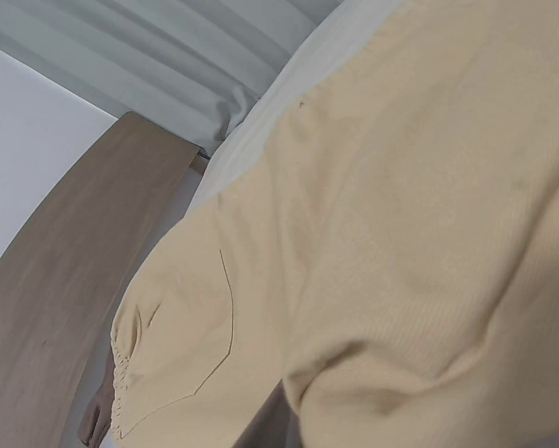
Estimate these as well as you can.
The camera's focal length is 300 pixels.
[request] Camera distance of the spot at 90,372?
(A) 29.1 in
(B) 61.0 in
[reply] (A)
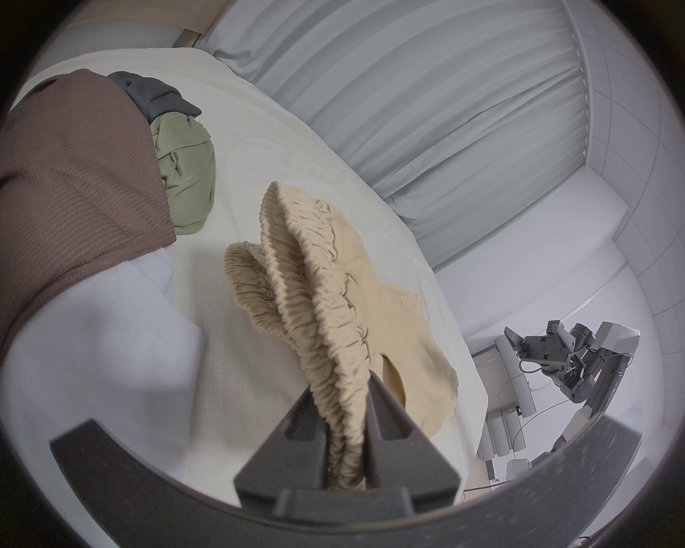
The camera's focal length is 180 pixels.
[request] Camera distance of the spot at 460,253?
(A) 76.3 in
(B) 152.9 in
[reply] (A)
